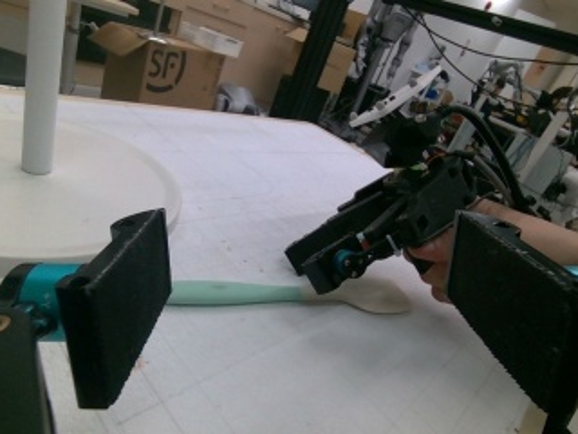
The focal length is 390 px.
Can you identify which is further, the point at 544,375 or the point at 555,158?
the point at 555,158

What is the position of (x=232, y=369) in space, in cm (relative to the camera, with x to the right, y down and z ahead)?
(-3.0, 7.9, 20.2)

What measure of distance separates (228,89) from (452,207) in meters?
2.532

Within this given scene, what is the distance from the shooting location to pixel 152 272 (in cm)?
8.9

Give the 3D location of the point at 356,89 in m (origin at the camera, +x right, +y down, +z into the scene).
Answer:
(0.603, -1.143, 3.543)

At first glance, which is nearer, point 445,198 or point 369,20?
point 445,198

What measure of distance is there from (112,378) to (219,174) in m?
0.350

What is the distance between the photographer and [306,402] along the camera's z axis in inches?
7.95

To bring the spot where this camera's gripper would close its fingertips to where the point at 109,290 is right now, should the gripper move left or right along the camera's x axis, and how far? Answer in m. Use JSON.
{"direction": "left", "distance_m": 0.036}

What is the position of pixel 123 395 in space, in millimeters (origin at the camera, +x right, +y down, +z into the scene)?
(-72, 78, 167)

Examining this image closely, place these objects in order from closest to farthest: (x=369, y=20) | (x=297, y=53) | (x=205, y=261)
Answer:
(x=205, y=261)
(x=297, y=53)
(x=369, y=20)

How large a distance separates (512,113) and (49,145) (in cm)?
432.1

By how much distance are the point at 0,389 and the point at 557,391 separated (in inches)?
3.39

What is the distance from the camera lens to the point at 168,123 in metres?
0.486

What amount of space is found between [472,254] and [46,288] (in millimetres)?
92

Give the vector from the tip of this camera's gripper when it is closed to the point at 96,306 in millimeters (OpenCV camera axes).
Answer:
(-37, 8, -50)

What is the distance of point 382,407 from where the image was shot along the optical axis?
0.218 m

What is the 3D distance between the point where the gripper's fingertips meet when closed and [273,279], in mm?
175

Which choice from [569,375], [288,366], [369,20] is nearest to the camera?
[569,375]

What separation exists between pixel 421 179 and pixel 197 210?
0.178 meters

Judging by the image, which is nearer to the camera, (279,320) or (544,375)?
(544,375)

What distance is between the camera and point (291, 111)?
60.53 inches

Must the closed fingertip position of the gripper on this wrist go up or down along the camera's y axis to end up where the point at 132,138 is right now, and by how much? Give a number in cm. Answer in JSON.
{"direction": "up", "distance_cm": 9.0}

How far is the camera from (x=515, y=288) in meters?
0.079

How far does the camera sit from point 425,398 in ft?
0.778

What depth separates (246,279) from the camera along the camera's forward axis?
0.273 meters

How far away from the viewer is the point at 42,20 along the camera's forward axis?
0.224 meters
